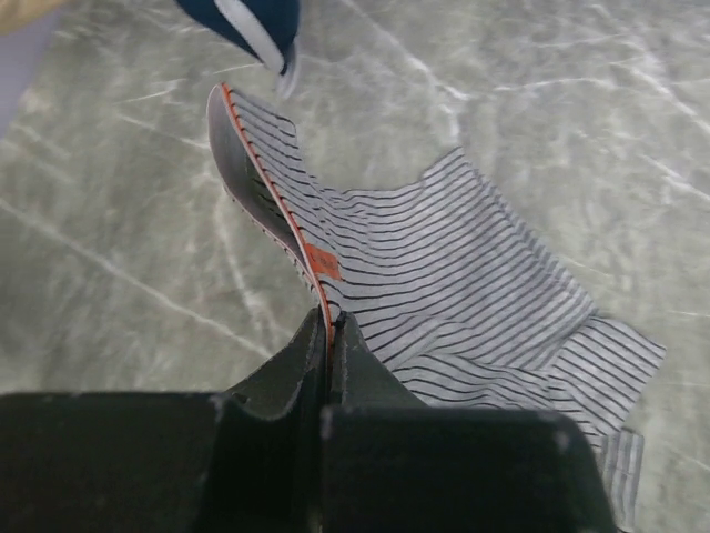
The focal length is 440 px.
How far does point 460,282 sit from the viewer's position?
28.3 cm

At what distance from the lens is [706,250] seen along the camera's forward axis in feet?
0.900

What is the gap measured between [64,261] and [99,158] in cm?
9.0

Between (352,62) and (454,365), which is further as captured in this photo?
(352,62)

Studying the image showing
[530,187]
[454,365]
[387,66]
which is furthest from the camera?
[387,66]

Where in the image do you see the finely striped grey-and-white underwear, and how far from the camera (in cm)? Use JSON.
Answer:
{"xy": [466, 289], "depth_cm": 28.2}

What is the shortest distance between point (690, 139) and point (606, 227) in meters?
0.089

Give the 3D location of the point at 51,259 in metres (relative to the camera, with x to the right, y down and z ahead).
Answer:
(-0.237, -0.008, 0.337)

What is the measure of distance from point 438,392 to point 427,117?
0.658 feet

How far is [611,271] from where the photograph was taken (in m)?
0.279

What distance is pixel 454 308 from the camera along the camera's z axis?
277 mm

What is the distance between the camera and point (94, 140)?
0.363 meters

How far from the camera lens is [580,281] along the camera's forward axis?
0.279 m

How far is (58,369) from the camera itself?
0.312 m

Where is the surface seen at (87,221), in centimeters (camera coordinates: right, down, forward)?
(-21.2, -3.8, 34.2)

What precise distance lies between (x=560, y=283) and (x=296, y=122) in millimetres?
226

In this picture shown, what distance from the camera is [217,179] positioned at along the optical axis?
336 millimetres

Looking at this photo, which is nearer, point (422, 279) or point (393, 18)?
point (422, 279)
